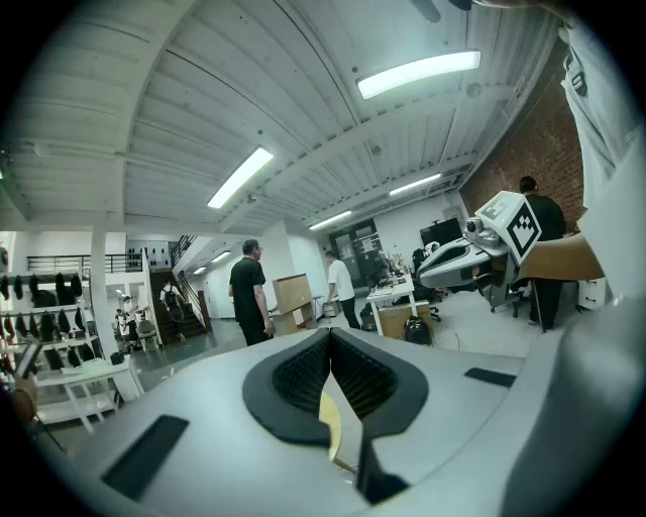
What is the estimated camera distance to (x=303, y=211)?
12.712 feet

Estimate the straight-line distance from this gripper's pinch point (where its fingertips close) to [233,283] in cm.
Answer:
165.4

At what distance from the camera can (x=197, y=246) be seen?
11.756 feet

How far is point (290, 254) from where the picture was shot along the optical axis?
3.715 m

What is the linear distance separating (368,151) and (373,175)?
853 mm

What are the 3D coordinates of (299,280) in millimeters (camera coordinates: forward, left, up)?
(3133, 518, -511)

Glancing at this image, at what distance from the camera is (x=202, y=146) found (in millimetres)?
1212

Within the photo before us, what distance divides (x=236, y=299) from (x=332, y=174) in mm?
2521

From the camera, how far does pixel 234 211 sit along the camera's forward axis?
277.3 cm

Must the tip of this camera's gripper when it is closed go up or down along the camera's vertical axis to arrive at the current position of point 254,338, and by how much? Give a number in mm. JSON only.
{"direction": "down", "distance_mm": 804}

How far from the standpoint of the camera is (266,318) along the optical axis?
1357 millimetres

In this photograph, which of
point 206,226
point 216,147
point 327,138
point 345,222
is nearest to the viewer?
point 216,147

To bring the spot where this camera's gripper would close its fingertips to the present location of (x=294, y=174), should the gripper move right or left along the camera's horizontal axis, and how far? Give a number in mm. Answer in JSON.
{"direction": "left", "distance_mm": 457}

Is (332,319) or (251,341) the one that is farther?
(332,319)

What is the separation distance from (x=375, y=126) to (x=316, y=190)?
1753 mm

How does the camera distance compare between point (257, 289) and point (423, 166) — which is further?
point (423, 166)

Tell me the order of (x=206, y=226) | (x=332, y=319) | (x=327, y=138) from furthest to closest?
1. (x=332, y=319)
2. (x=206, y=226)
3. (x=327, y=138)

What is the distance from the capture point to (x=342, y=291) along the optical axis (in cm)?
249.6

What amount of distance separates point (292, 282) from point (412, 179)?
11.997ft

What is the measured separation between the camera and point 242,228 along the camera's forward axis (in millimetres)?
3620

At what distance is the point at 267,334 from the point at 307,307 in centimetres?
195.0

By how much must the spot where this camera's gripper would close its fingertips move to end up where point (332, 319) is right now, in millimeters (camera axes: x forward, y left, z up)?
(3590, -207, -1572)

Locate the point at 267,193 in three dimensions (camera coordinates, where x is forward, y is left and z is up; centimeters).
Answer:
(235.4, 93.4, 104.2)

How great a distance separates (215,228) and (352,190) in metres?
3.304

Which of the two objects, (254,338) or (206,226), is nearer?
(254,338)

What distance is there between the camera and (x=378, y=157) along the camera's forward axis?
236.3 centimetres

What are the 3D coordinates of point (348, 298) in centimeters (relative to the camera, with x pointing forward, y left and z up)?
(249.3, -41.4, -71.8)
